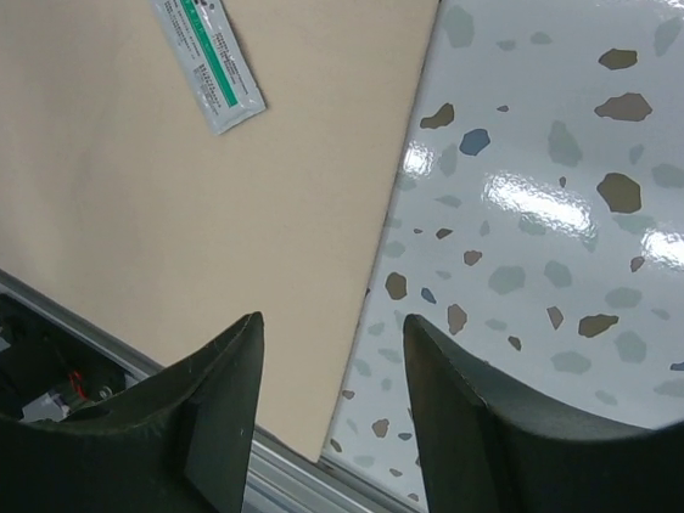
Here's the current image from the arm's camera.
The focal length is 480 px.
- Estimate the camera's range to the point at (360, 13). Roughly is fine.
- ~24 centimetres
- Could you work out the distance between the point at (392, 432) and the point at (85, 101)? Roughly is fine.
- ~33 centimetres
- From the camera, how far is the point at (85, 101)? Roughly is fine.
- ~35 centimetres
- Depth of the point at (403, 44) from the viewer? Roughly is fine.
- ~24 centimetres
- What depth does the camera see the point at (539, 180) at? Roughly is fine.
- ~23 centimetres
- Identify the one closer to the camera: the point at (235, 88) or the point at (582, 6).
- the point at (582, 6)
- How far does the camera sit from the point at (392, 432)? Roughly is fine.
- ~35 centimetres
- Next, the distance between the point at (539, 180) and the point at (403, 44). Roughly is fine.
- ~9 centimetres
